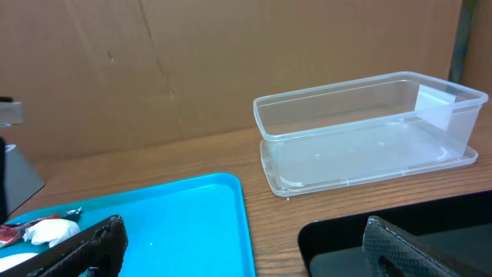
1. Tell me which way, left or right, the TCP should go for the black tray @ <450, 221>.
Right
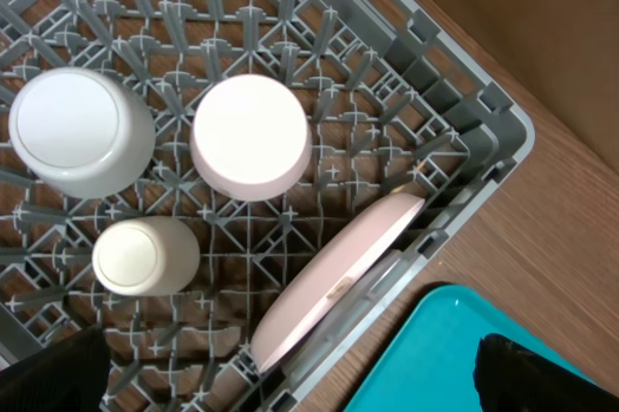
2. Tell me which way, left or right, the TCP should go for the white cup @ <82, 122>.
Left
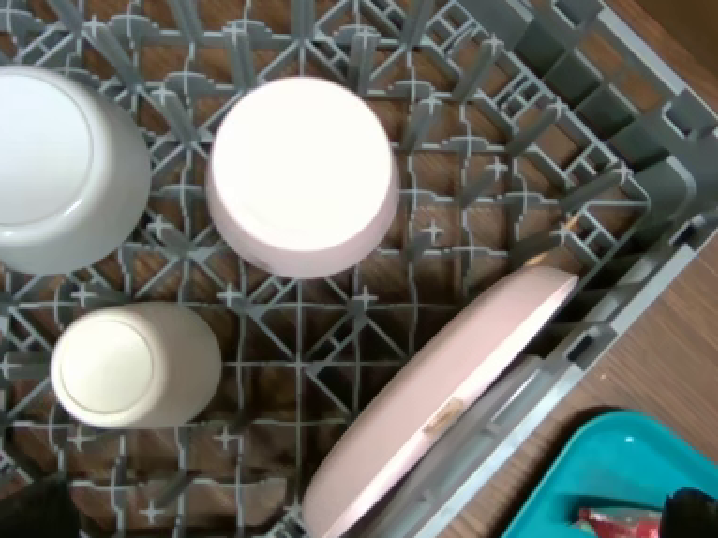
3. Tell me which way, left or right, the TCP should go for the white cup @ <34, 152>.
Left
